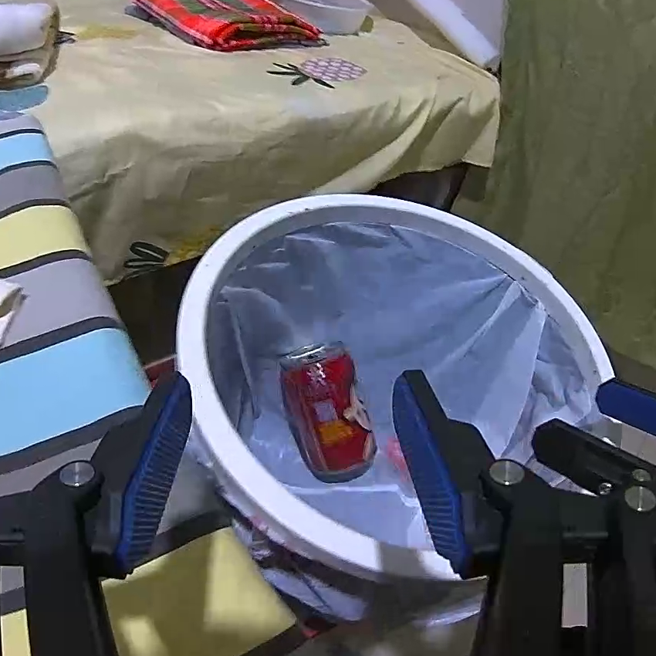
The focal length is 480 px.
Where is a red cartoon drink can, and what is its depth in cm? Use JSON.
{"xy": [329, 410], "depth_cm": 30.0}
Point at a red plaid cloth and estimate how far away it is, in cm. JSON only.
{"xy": [223, 12], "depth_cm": 77.1}
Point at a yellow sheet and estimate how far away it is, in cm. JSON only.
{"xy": [223, 118], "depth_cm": 55.7}
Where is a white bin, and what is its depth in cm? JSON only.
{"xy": [217, 248], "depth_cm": 24.5}
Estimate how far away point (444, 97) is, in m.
0.777
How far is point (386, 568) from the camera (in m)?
0.136
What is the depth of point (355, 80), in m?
0.728
